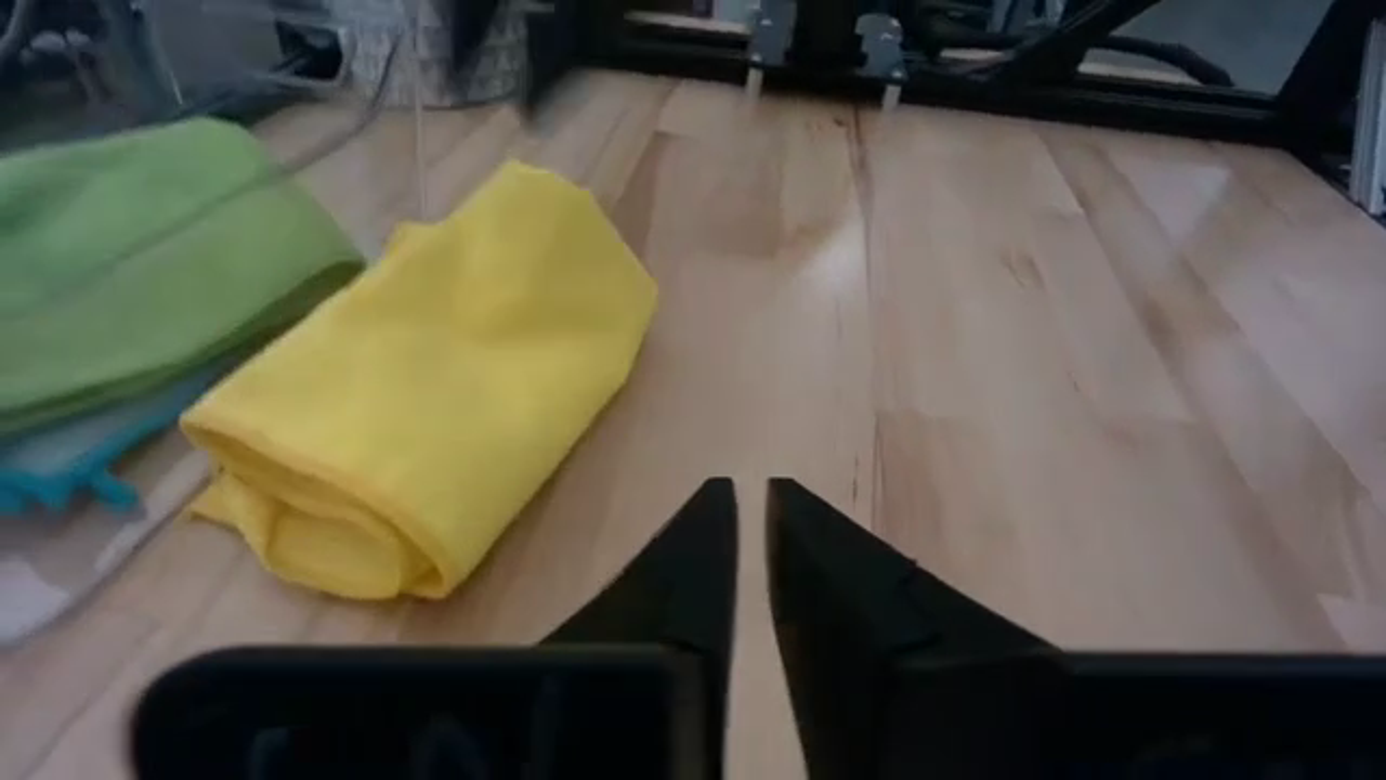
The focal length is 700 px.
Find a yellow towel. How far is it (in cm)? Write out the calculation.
Position in the image: (434, 369)
Edge pixels: (339, 293), (523, 506)
Span in pixels = √((523 - 339)² + (506 - 293)²) = 281 px
True span ≈ 8.1 cm
Depth = focal length · true span / span in pixels = 700 · 8.1 / 281 = 20.2 cm
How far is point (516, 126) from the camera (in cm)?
46.7
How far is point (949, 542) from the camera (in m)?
0.23
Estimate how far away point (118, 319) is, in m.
0.24
